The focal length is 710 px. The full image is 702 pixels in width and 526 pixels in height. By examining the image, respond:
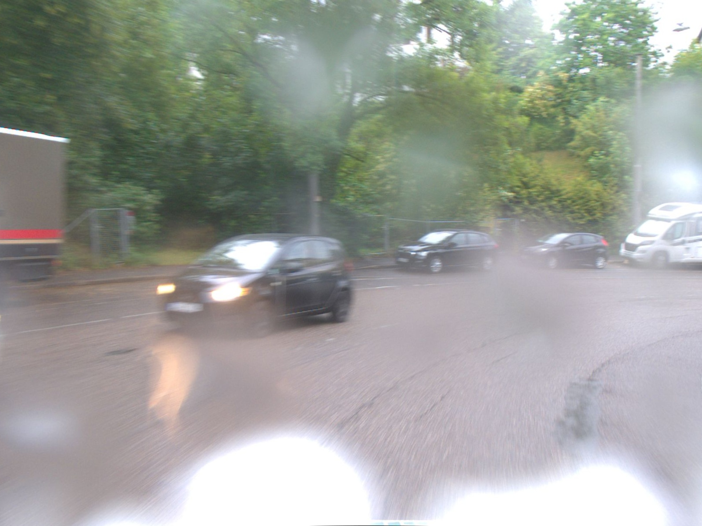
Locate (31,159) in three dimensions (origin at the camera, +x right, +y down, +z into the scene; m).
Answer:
(-5.74, -1.77, 12.85)

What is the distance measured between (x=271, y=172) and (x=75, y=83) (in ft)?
37.6

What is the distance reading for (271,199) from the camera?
87.6 feet

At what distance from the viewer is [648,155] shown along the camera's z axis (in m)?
38.8

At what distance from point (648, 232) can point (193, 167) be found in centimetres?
1992

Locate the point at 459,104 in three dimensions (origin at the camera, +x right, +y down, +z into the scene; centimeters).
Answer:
(382, -531, 2485)

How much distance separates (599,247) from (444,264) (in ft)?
25.7

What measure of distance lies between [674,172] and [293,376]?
117 feet

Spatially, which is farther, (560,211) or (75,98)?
(560,211)

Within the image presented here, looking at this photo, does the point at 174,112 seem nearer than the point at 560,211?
Yes

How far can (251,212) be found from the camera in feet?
90.3

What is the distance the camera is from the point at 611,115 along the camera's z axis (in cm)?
4043

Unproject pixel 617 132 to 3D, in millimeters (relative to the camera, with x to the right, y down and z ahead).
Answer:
(14938, -7002, 39382)

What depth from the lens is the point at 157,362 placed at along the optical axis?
8.53 metres

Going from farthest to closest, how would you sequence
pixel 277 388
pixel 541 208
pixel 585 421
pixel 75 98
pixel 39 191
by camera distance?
pixel 541 208 → pixel 75 98 → pixel 39 191 → pixel 277 388 → pixel 585 421

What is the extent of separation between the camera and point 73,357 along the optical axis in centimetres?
875

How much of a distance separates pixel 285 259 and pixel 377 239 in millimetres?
19678

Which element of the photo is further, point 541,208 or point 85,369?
point 541,208

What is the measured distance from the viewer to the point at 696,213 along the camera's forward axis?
30.2m

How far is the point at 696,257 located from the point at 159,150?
22870mm

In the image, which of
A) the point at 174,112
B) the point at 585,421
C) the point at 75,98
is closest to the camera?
the point at 585,421

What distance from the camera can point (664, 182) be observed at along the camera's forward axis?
1478 inches

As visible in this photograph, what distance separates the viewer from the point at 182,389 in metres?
7.18
